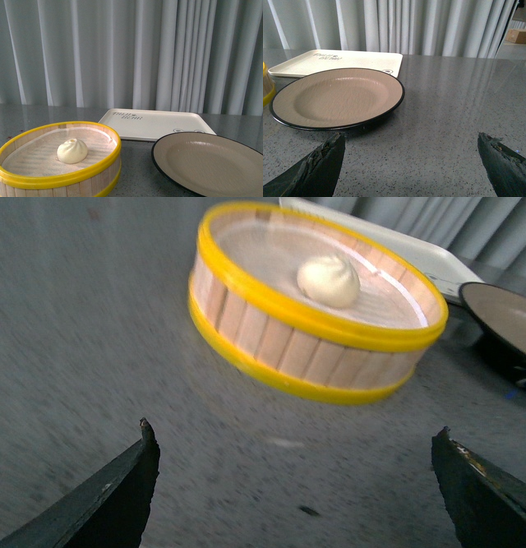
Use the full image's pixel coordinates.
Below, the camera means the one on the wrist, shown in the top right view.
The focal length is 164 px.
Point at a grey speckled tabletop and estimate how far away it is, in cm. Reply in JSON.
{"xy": [448, 106], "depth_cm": 34.6}
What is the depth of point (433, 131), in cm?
27.6
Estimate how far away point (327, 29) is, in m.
0.700
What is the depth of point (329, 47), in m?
0.738
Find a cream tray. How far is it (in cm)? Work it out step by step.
Pixel: (370, 61)
Edge pixels: (281, 63), (400, 63)
Apparent size = 400 - 281 = 119 px
Physical size ≈ 40.0 cm
Depth = focal length × physical size / apparent size = 164 × 40.0 / 119 = 55.1 cm
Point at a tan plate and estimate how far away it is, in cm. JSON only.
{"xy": [331, 96], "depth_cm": 33.1}
